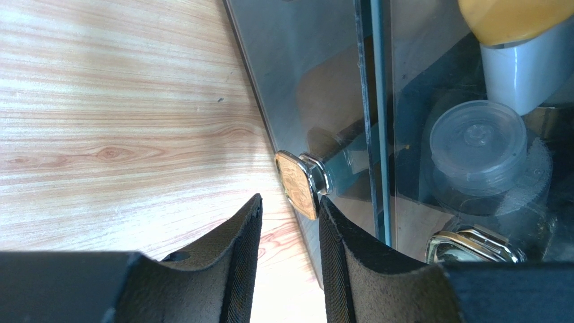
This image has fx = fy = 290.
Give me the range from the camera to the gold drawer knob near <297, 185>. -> 14 centimetres
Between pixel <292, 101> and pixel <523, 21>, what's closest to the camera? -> Pixel <523, 21>
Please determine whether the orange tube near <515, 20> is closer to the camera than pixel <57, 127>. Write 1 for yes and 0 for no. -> 1
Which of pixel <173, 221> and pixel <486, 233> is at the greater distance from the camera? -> Pixel <173, 221>
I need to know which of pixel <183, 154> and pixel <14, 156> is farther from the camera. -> Pixel <183, 154>
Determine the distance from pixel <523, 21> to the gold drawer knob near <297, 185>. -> 10 centimetres
